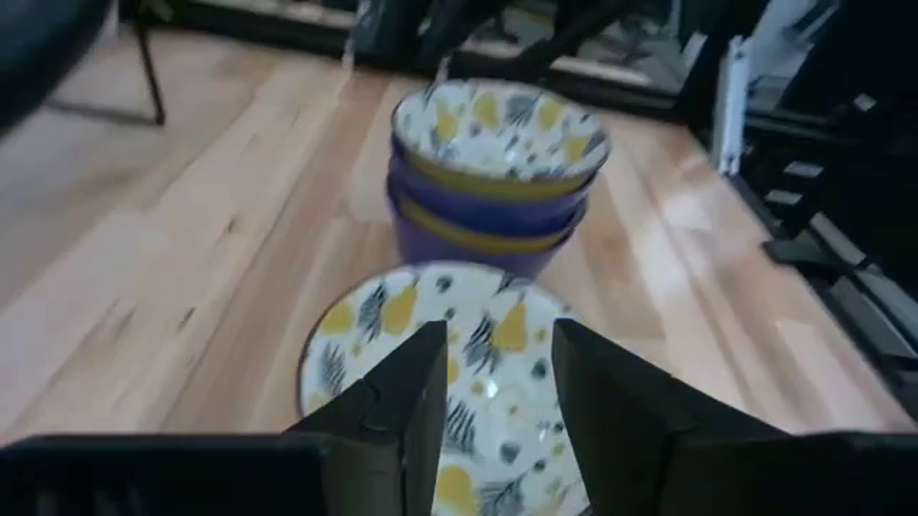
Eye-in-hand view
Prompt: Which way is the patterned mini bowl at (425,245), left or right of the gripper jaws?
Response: left

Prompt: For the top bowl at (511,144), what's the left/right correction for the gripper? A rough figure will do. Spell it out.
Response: right two centimetres

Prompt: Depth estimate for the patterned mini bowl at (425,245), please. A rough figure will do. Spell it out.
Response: twenty-six centimetres

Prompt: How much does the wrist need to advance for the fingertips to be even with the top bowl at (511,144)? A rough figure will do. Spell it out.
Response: twenty-two centimetres

